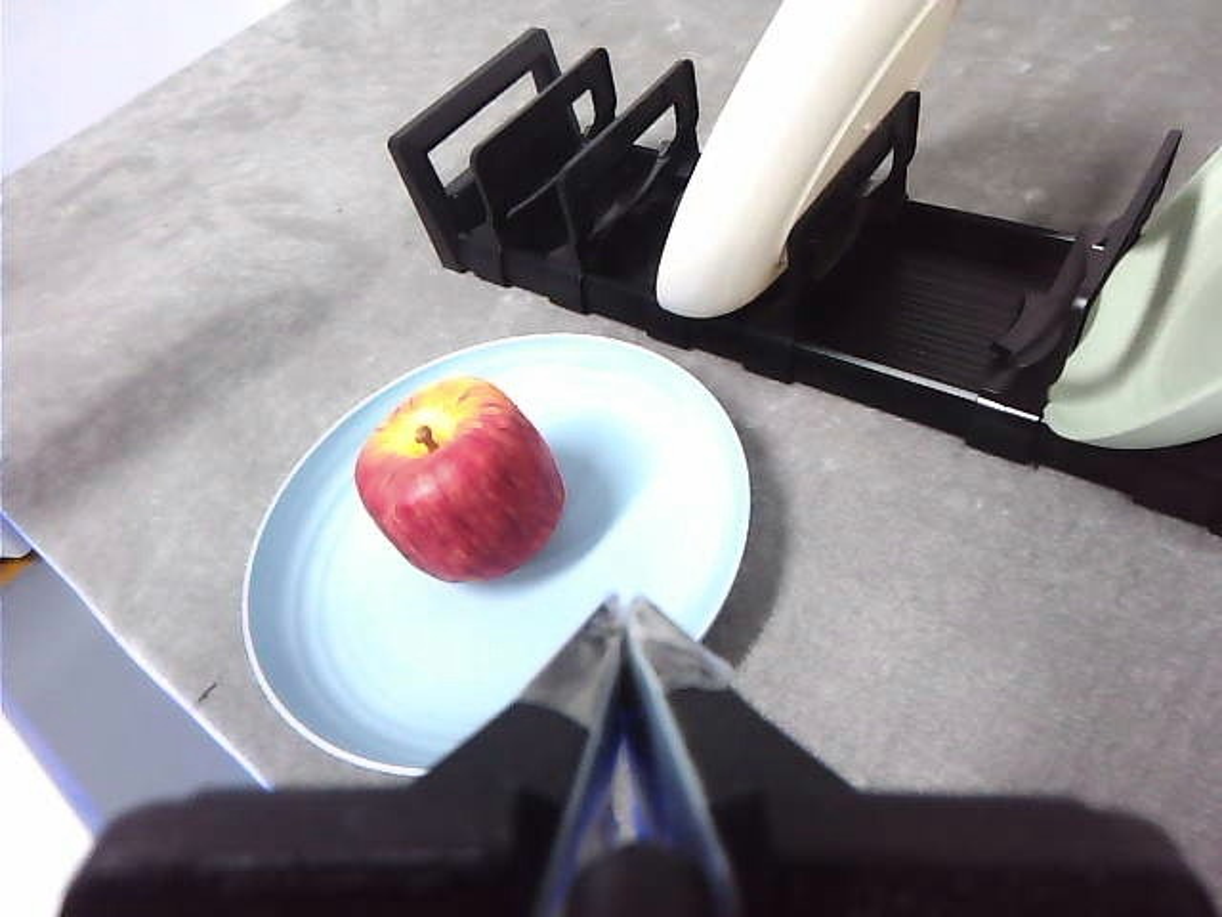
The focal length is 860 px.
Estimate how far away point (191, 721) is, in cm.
34.6
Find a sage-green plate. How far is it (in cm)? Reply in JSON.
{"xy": [1154, 323], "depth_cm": 33.7}
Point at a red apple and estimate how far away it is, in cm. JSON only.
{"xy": [457, 478], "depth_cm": 29.2}
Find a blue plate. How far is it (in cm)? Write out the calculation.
Pixel: (631, 478)
Edges: (247, 654), (729, 419)
Apparent span = sqrt((729 - 247)^2 + (654 - 419)^2) = 536 px
Real span ≈ 20.1 cm
Depth = focal length * real span / apparent span = 860 * 20.1 / 536 = 32.2 cm
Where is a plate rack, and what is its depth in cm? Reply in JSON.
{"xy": [571, 174], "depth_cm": 38.6}
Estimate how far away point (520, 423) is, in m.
0.311
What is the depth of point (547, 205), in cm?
46.8
